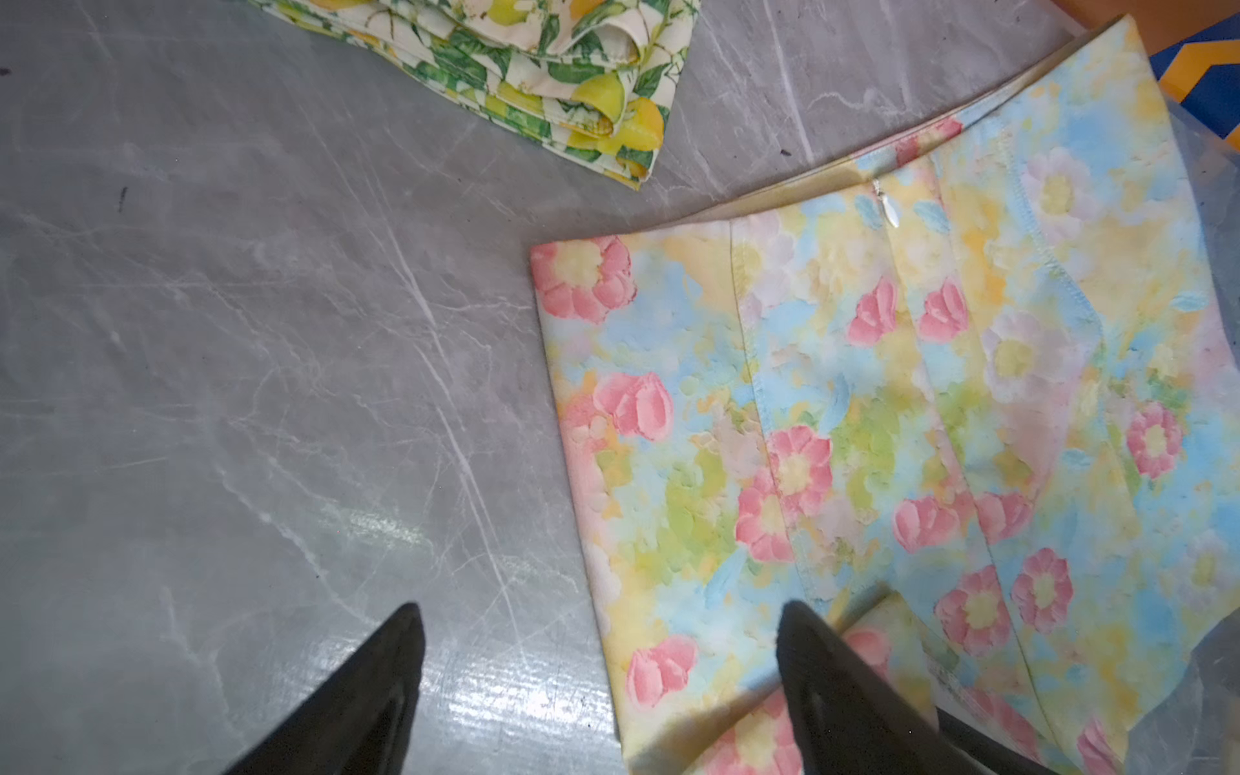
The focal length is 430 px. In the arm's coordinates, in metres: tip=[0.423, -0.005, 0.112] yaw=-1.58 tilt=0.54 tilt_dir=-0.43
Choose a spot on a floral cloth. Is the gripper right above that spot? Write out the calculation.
Floral cloth: at (906, 383)
Where the gripper would land: (545, 509)
Offset right in the picture ≈ 0.195 m
Offset up in the picture ≈ 0.053 m
Picture right, in the arm's axes = (cos(yaw), sin(yaw)) = (cos(-1.58), sin(-1.58)) = (-0.009, -1.000)
Picture up, in the arm's axes = (-sin(yaw), cos(yaw)) = (1.000, -0.009)
Move = offset right × picture right + offset up × picture up = 0.195 × (-0.009, -1.000) + 0.053 × (1.000, -0.009) = (0.051, -0.195) m
Target = tip + move = (0.423, -0.005) + (0.051, -0.195) = (0.474, -0.200) m
Distance to move = √(0.051² + (-0.195)²) = 0.202 m
Lined up (within 0.02 m)? 0.202 ≥ 0.02, so no
